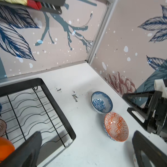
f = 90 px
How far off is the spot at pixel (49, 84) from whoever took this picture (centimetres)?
50.6 centimetres
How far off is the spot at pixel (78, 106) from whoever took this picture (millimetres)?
476 millimetres
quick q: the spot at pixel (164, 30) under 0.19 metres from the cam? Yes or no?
no
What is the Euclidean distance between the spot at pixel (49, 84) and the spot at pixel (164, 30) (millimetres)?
616 millimetres
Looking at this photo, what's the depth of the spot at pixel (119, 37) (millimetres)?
587 millimetres
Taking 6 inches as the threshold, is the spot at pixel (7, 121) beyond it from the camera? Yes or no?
yes
